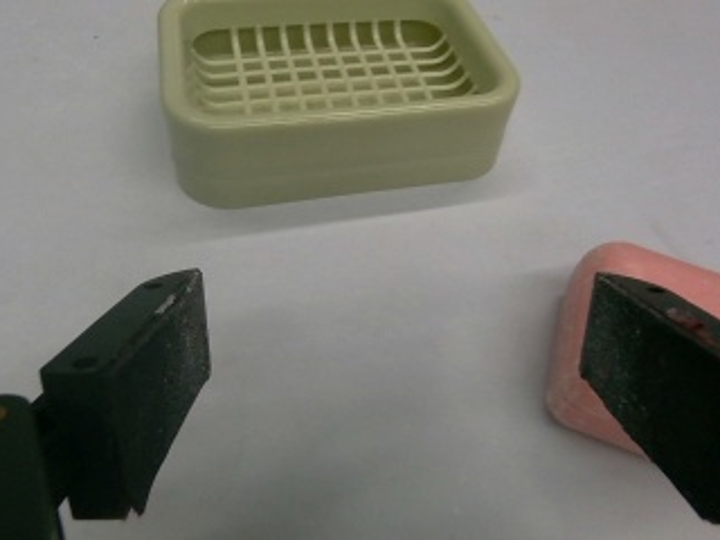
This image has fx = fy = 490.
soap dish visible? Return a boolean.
true
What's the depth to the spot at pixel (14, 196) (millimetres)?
That's 161mm.
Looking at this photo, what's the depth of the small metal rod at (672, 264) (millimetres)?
I don't see the small metal rod anywhere in the frame.
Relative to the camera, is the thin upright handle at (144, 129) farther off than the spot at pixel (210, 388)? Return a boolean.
No thin upright handle in view, so I can't say.
